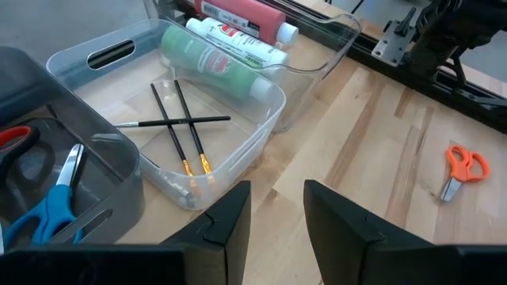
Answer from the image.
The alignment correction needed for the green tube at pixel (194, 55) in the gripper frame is 0.09 meters left and 0.05 meters up.
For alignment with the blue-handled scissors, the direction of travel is left.
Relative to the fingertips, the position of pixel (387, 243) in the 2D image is lower.
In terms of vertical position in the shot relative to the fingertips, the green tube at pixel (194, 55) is further up.
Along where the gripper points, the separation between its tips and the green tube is 0.26 meters.
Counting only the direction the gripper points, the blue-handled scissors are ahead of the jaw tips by 0.08 meters.
